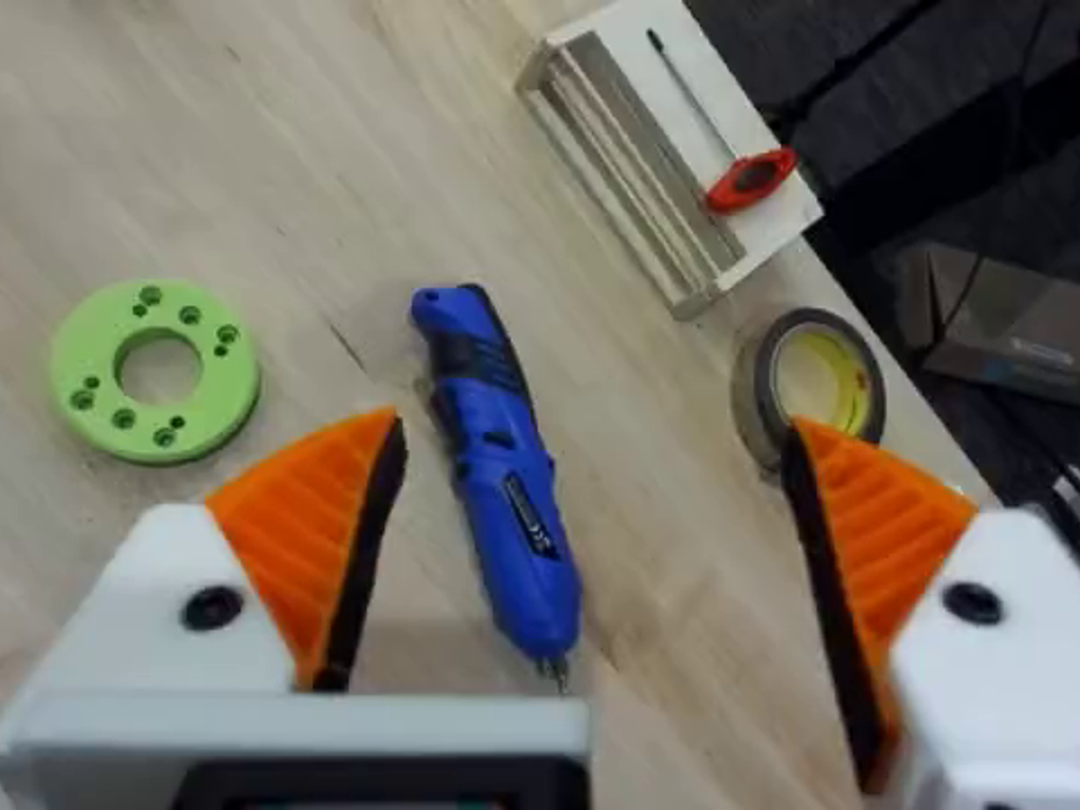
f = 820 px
I'm about to grab the blue screwdriver at (482, 406). How wide is it?
~4.8cm
What is the real-world size of the blue screwdriver at (482, 406) at its longest?
~22.4cm
Checking: how far is the lime-green disc at (147, 311) from my camera right now?
~39.0cm
